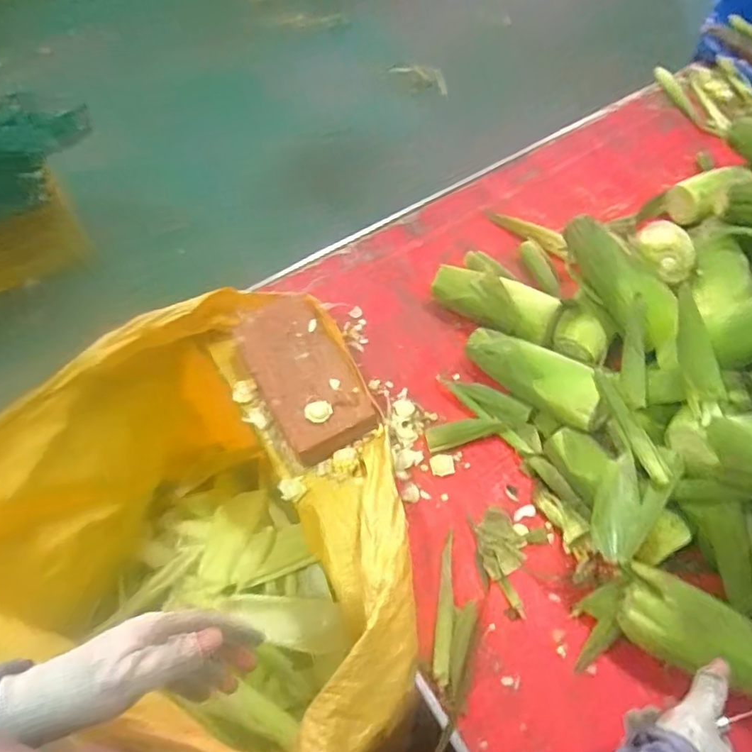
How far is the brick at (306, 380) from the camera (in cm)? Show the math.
Opposite edges: (264, 302), (344, 447)
Real size ≈ 22.2 cm
Size in the image = √((344 − 264)² + (447 − 302)²) = 166 px
Focal length ≈ 560 px
Depth = focal length × real size ÷ size in the image = 560 × 22.2 ÷ 166 = 74.9 cm
